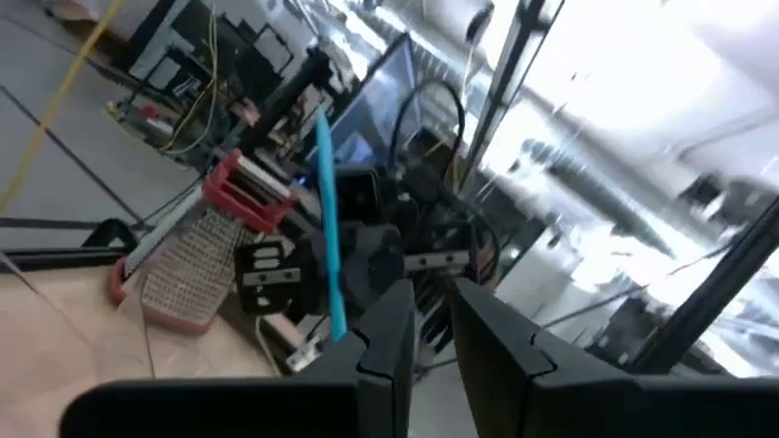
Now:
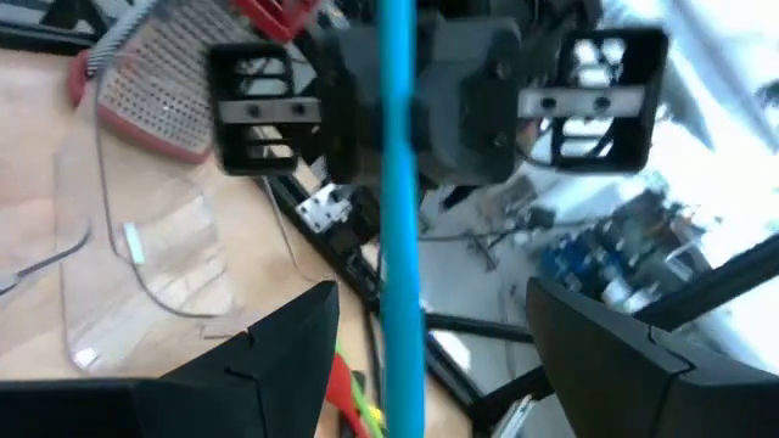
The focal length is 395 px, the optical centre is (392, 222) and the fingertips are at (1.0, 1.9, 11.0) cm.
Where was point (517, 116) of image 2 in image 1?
[405, 270]
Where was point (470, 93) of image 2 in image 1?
[373, 262]
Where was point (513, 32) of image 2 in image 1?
[394, 230]
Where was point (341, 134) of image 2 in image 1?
[312, 288]
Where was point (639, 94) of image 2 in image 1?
[467, 253]
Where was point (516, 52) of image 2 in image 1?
[397, 240]
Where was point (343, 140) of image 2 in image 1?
[313, 291]
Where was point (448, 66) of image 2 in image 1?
[363, 250]
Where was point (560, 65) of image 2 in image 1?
[430, 241]
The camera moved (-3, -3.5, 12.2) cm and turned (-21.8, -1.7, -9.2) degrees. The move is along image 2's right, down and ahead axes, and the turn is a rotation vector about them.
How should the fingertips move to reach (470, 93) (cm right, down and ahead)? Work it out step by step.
In image 1: (373, 262)
Lens distortion: small
Corrected for the turn = (373, 262) rotated by (21.8, 1.7, 9.2) degrees = (390, 107)
Parallax in x = 390 - 470 = -80 px
Pixels from centre = 390 - 392 = -2 px
Depth = (focal length × move right - pixels from centre × move ahead) / parallax = (395 × (-3) - (-2) × 12.2) / (-80) = (-1185 - (-24.4)) / (-80) = -1160.6 / (-80) = 14.5 cm
Right of the camera = (x - centre x) × depth / focal length = (470 - 392) × 14.5 / 395 = 2.9 cm
Down from the camera = (y - centre y) × depth / focal length = (93 - 222) × 14.5 / 395 = -4.7 cm
Offset = (right, down, depth) - fingertips = (2.9, -4.7, 14.5) - (1.0, 1.9, 11.0) = (1.9, -6.6, 3.5) cm
Between the fingers? no
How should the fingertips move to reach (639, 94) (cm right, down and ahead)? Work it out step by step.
In image 1: (467, 253)
Lens distortion: small
Corrected for the turn = (467, 253) rotated by (21.8, 1.7, 9.2) degrees = (489, 113)
Parallax in x = 489 - 639 = -150 px
Pixels from centre = 489 - 392 = 97 px
Depth = (focal length × move right - pixels from centre × move ahead) / parallax = (395 × (-3) - 97 × 12.2) / (-150) = (-1185 - 1183.4) / (-150) = -2368.4 / (-150) = 15.8 cm
Right of the camera = (x - centre x) × depth / focal length = (639 - 392) × 15.8 / 395 = 9.9 cm
Down from the camera = (y - centre y) × depth / focal length = (94 - 222) × 15.8 / 395 = -5.1 cm
Offset = (right, down, depth) - fingertips = (9.9, -5.1, 15.8) - (1.0, 1.9, 11.0) = (8.9, -7.0, 4.8) cm
Between the fingers? no
